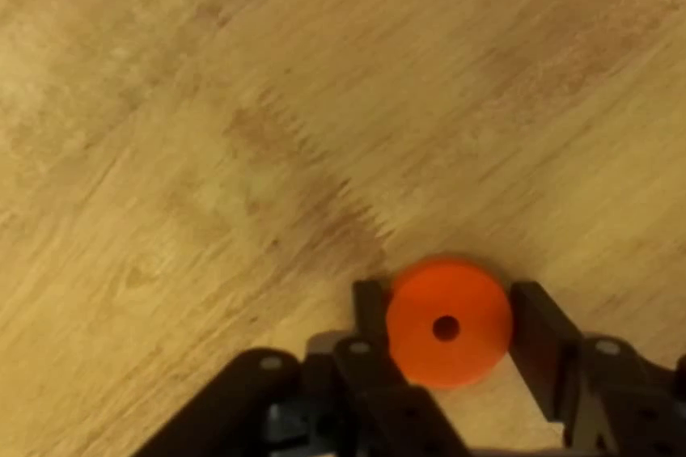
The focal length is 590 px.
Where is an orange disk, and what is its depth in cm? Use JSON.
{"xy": [457, 357], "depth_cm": 16.5}
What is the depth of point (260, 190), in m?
0.167
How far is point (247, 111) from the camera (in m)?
0.163
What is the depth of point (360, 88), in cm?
16.0
